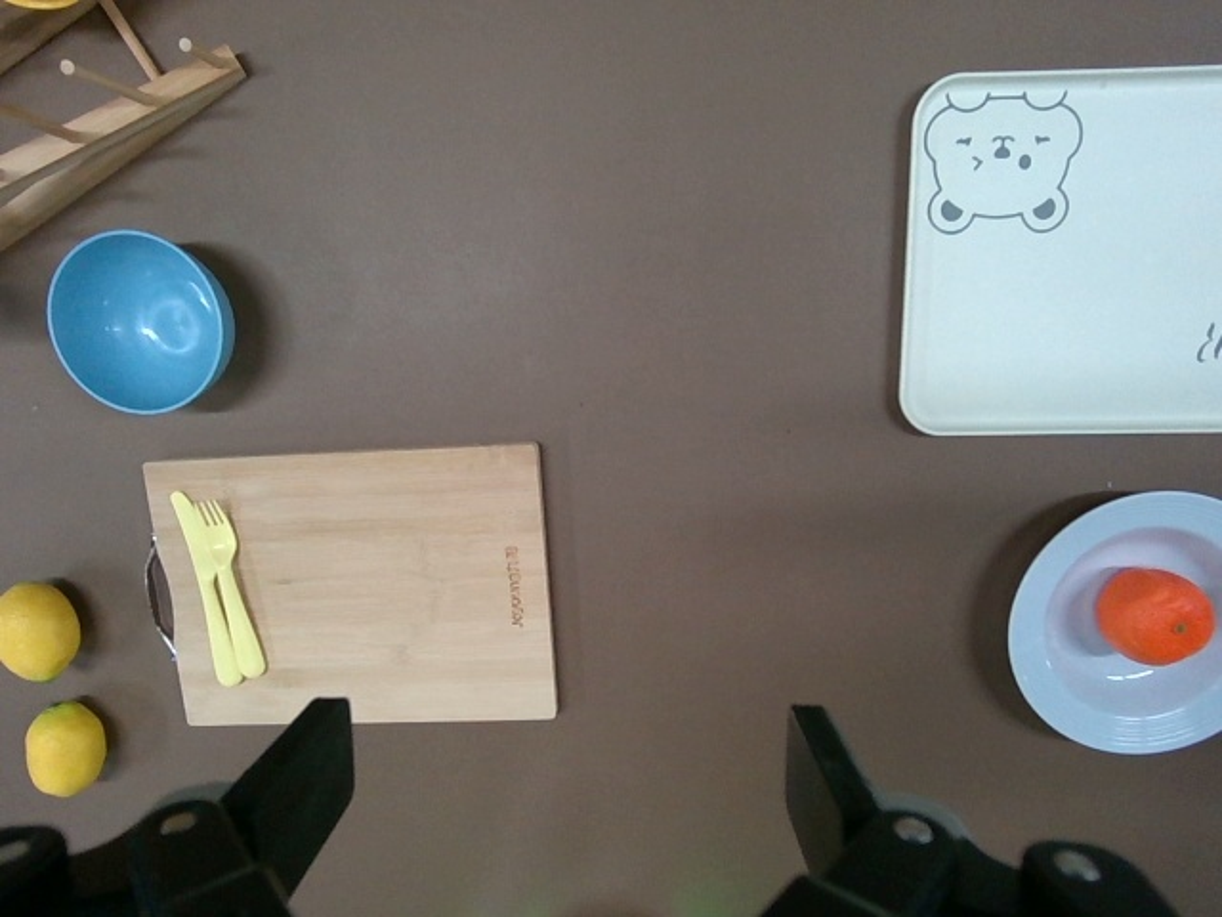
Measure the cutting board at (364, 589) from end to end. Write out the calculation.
True size ~ 32.3 cm
Edge pixels: (172, 598), (546, 581)
Apparent size = sqrt((546 - 172)**2 + (598 - 581)**2) = 374 px
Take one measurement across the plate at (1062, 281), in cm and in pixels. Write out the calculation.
True size ~ 26.8 cm
Edge pixels: (1060, 71), (1060, 432)
Apparent size = 432 - 71 = 361 px
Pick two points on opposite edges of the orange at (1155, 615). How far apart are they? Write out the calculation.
True size ~ 7.2 cm
Edge pixels: (1155, 570), (1155, 663)
Apparent size = 663 - 570 = 93 px
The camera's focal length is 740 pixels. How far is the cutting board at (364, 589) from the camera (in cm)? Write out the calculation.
Depth = focal length * true size / apparent size = 740 * 32.3 / 374 = 63.9 cm
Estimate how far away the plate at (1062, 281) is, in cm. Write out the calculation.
Depth = focal length * true size / apparent size = 740 * 26.8 / 361 = 54.9 cm
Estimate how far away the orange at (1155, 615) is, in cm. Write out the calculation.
Depth = focal length * true size / apparent size = 740 * 7.2 / 93 = 57.3 cm
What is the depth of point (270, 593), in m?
0.62
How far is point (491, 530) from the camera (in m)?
0.61
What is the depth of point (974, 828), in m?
0.66
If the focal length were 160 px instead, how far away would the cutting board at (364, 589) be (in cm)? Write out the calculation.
Depth = focal length * true size / apparent size = 160 * 32.3 / 374 = 13.8 cm
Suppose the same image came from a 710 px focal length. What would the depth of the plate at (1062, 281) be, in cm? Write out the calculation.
Depth = focal length * true size / apparent size = 710 * 26.8 / 361 = 52.7 cm
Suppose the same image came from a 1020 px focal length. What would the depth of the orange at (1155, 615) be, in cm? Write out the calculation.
Depth = focal length * true size / apparent size = 1020 * 7.2 / 93 = 79.0 cm
